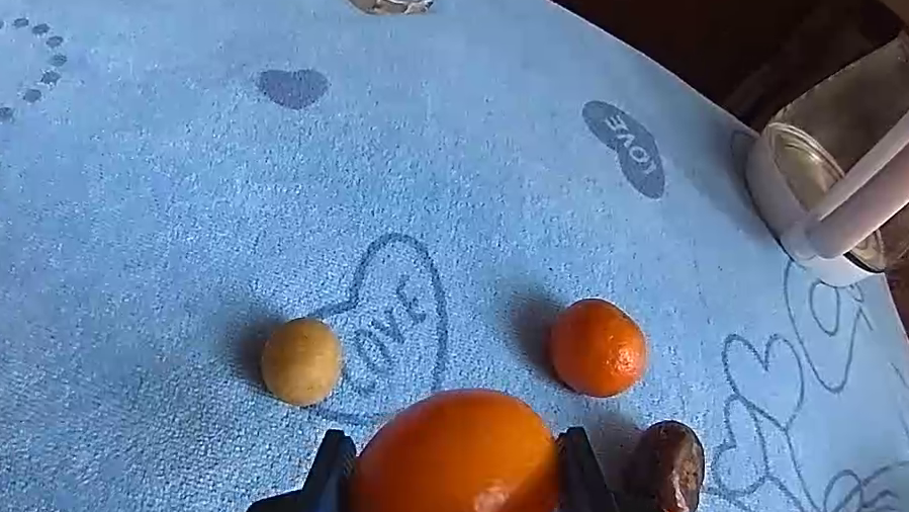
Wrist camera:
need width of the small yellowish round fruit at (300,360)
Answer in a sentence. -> The width of the small yellowish round fruit at (300,360) is 0.024 meters.
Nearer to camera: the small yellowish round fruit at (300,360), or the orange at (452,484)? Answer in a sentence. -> Of the small yellowish round fruit at (300,360) and the orange at (452,484), the lower depth value goes to the orange.
